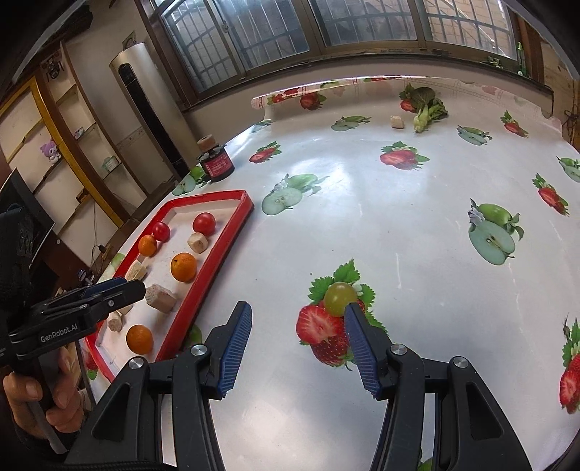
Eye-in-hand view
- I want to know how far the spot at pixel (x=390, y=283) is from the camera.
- 17.8 centimetres
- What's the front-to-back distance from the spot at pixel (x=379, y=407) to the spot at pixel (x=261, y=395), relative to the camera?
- 3.0 centimetres
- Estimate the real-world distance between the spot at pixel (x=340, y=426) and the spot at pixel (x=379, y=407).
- 3.0 centimetres
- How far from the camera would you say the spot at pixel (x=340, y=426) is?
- 11.8 centimetres
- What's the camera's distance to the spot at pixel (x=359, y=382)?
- 13.6 centimetres
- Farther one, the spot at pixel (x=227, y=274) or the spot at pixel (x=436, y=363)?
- the spot at pixel (x=227, y=274)
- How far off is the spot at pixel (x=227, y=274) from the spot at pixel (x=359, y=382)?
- 17.6 centimetres
